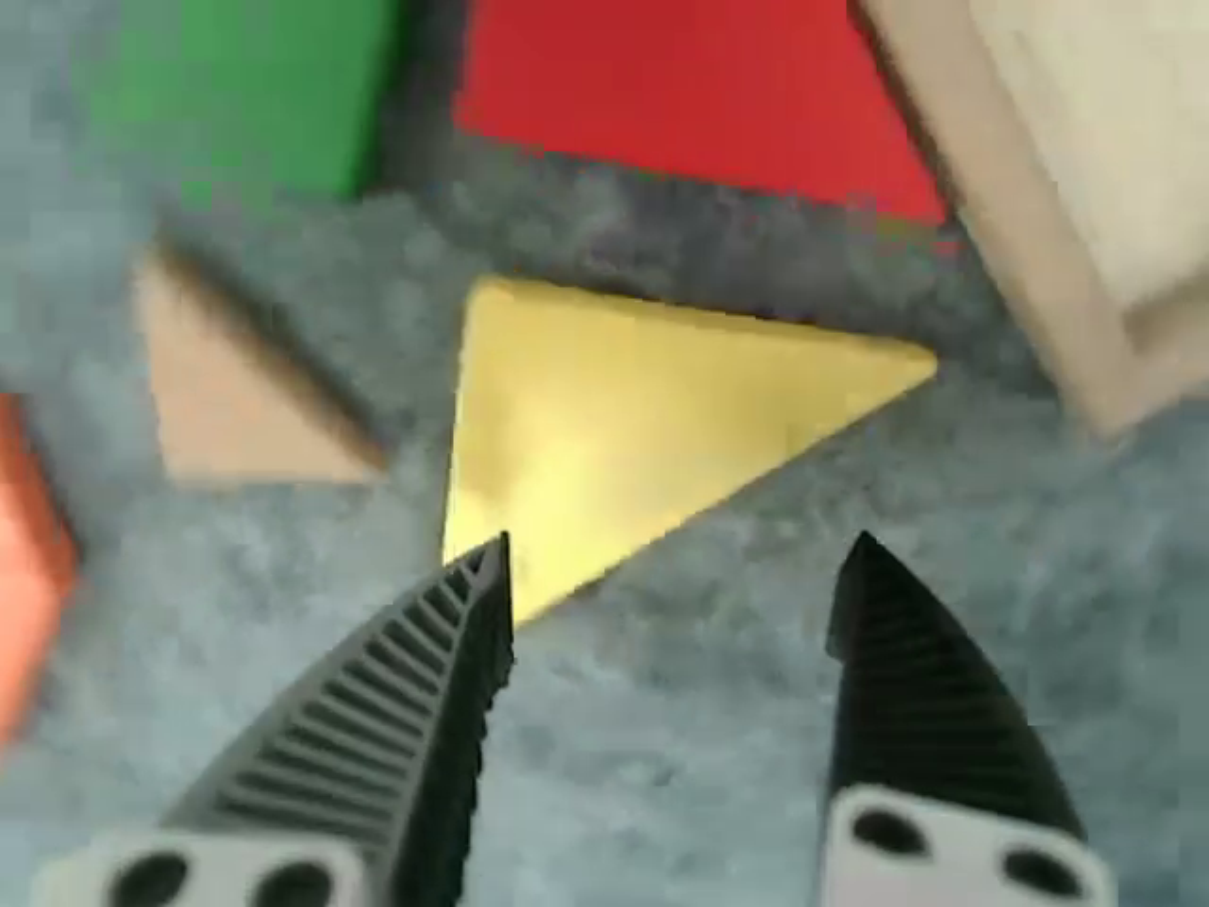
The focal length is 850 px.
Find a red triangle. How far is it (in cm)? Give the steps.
Pixel: (701, 95)
Edge pixels: (470, 33), (899, 113)
Apparent size = √((899 − 470)² + (113 − 33)²) = 436 px
True size ≈ 5.7 cm
Depth = focal length × true size / apparent size = 850 × 5.7 / 436 = 11.1 cm
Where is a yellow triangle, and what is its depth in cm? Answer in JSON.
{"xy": [643, 426], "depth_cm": 13.4}
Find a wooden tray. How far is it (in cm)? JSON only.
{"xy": [1021, 244], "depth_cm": 11.9}
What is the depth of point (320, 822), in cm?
7.8
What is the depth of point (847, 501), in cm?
14.5
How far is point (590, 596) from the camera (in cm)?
15.3
